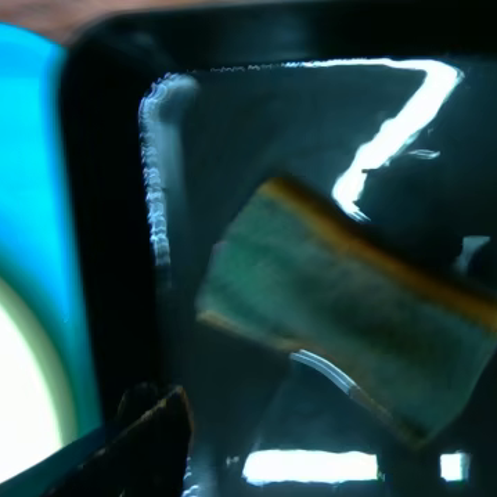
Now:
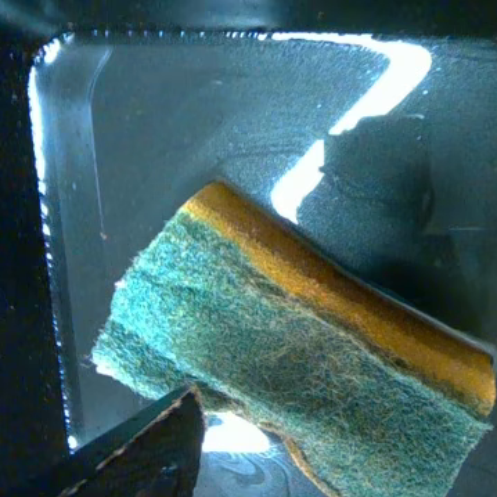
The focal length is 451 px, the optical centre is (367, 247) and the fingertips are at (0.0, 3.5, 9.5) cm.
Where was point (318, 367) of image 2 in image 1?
[364, 305]
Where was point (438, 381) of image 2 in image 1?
[456, 311]
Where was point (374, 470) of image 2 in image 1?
[411, 379]
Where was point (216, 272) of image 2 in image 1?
[286, 234]
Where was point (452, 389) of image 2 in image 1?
[467, 317]
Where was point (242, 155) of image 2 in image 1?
[300, 154]
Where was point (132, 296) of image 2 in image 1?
[225, 254]
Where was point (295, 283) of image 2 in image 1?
[344, 242]
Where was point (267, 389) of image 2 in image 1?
[328, 323]
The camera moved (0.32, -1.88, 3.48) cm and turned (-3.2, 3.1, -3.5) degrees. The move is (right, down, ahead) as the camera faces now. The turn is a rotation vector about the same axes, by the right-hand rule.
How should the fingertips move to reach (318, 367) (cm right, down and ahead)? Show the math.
Match in image 1: (364, 305)
Lens distortion: small
With the camera's turn undone = (364, 305) rotated by (3.2, -3.1, 3.5) degrees = (337, 279)
Disparity in y = 279 − 367 = -88 px
Pixels from centre = 279 − 247 = 32 px
Depth = (focal length × move down − pixels from centre × move ahead) ÷ disparity = (451 × (-1.88) − 32 × 3.48) ÷ (-88) = (-847.88 − 111.36) ÷ (-88) = -959.24 ÷ (-88) = 10.9 cm
Right of the camera = (x − centre x) × depth ÷ focal length = (318 − 367) × 10.9 ÷ 451 = -1.2 cm
Down from the camera = (y − centre y) × depth ÷ focal length = (367 − 247) × 10.9 ÷ 451 = 2.9 cm
Offset = (right, down, depth) − fingertips = (-1.2, 2.9, 10.9) − (0.0, 3.5, 9.5) = (-1.2, -0.6, 1.4) cm
Would the fingertips close on that exact spot? no
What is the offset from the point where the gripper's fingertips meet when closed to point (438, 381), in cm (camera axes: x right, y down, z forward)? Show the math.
Match in image 1: (456, 311)
Lens distortion: small
With the camera's turn undone = (456, 311) rotated by (3.2, -3.1, 3.5) degrees = (427, 290)
Disparity in y = 290 − 381 = -91 px
Pixels from centre = 290 − 247 = 43 px
Depth = (focal length × move down − pixels from centre × move ahead) ÷ disparity = (451 × (-1.88) − 43 × 3.48) ÷ (-91) = (-847.88 − 149.64) ÷ (-91) = -997.52 ÷ (-91) = 11.0 cm
Right of the camera = (x − centre x) × depth ÷ focal length = (438 − 367) × 11.0 ÷ 451 = 1.7 cm
Down from the camera = (y − centre y) × depth ÷ focal length = (381 − 247) × 11.0 ÷ 451 = 3.3 cm
Offset = (right, down, depth) − fingertips = (1.7, 3.3, 11.0) − (0.0, 3.5, 9.5) = (1.7, -0.2, 1.5) cm
Would the fingertips close on that exact spot? maybe
